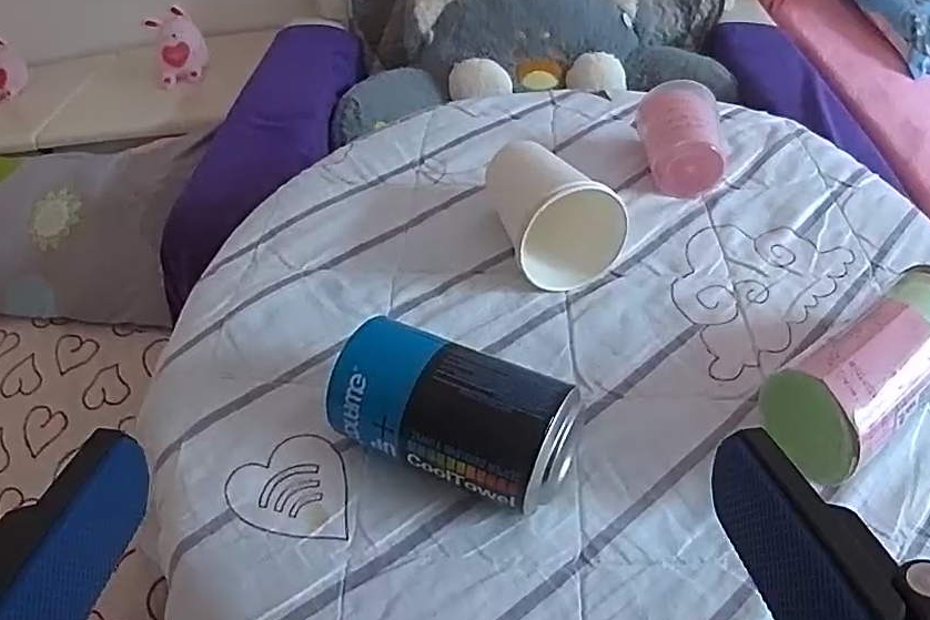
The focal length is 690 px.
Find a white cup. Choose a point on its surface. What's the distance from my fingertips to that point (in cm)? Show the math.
Where the fingertips would meet: pixel (423, 416), depth ≈ 13.1 cm
White cup: pixel (566, 221), depth ≈ 41.6 cm
Forward = object depth − fingertip depth = 41.6 − 13.1 = 28.5 cm
Right of the fingertips ≈ 8.8 cm
Down from the fingertips ≈ -4.6 cm
Total distance = √(forward² + right² + down²) = √(28.5² + 8.8² + (-4.6)²) = 30.2 cm
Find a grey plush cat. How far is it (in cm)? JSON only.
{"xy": [486, 26], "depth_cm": 104.5}
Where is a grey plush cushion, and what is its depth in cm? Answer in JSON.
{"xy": [42, 235], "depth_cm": 107.0}
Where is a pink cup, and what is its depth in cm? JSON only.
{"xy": [677, 115], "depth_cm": 47.4}
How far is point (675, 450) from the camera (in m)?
0.33
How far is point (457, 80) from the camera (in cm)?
104.9
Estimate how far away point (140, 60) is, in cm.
145.2
